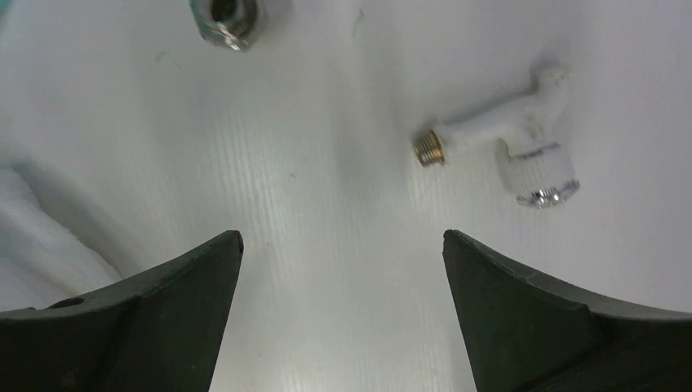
Suppose a toy car drives from the silver fitting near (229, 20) straight to the photo's left side. Does it have to cross the middle of the photo?
no

In the image, which direction should the silver fitting be nudged to increase its distance from the brass threaded stub, right or left?
left

Suppose the image is rotated 180 degrees. Which of the brass threaded stub or the silver fitting would end up nearer the top edge?
the brass threaded stub

Viewing the camera frame correctly, on which side of the gripper is the brass threaded stub, left or right?
right

